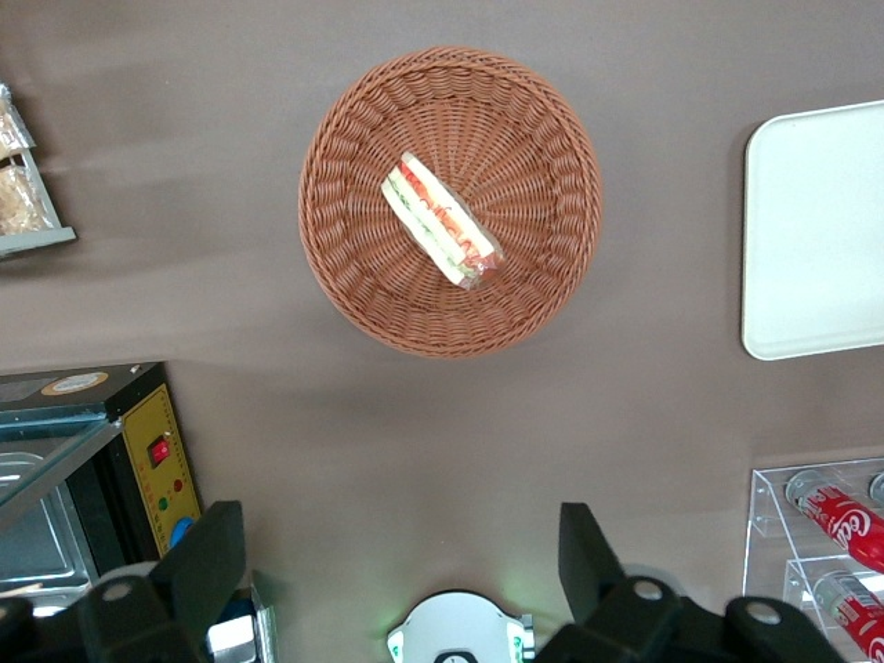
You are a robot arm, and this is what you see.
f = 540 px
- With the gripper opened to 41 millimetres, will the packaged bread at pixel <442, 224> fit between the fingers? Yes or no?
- no
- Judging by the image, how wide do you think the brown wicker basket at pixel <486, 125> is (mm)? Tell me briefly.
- 291 millimetres, roughly.
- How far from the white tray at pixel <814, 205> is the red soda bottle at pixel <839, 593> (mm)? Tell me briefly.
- Looks like 449 millimetres.
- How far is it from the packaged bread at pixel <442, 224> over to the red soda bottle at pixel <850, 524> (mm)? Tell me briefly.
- Around 551 millimetres.
